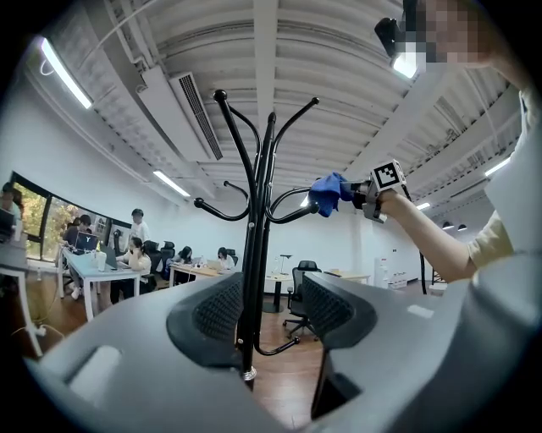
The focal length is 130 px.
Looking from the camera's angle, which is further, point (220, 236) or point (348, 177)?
point (220, 236)

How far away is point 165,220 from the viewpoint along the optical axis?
341.2cm

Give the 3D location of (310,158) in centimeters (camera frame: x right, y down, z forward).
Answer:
(71.0, -101.2, 220.3)

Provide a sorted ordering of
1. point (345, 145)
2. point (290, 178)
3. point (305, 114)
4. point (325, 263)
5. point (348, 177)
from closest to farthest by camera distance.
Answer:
point (305, 114)
point (345, 145)
point (348, 177)
point (290, 178)
point (325, 263)

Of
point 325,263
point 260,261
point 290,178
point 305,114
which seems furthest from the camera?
point 325,263

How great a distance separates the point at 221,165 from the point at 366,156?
280.6 cm

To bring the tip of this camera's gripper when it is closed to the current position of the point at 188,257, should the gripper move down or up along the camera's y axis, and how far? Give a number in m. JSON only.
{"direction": "down", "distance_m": 0.883}

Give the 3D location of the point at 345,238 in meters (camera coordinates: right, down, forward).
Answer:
(2.198, 0.746, 3.508)

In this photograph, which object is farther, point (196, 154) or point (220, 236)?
point (220, 236)

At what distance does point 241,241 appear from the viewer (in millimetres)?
3356

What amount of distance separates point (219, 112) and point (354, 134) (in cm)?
196.1

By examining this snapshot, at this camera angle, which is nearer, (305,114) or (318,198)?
(318,198)

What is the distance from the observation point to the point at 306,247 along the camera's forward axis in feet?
11.081

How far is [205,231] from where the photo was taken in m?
3.391

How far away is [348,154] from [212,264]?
3236 mm

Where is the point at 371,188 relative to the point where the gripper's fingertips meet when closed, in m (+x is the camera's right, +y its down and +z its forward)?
(0.249, -0.119, 0.170)

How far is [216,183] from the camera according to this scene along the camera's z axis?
342.8 cm

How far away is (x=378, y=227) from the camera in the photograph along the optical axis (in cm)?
365.5

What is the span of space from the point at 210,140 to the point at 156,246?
6.350 feet

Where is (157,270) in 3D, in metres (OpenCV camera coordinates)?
(-2.375, 1.192, 2.022)

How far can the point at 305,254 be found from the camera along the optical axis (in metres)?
3.323

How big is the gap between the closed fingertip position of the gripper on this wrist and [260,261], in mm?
148

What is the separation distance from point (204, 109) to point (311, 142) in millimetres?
1572

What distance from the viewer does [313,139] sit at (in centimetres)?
178.6

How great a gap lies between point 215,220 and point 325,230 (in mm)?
3194

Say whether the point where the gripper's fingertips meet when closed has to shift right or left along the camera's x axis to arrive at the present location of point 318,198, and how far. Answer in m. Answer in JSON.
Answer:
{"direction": "right", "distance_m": 0.136}

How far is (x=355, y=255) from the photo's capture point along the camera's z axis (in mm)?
3352
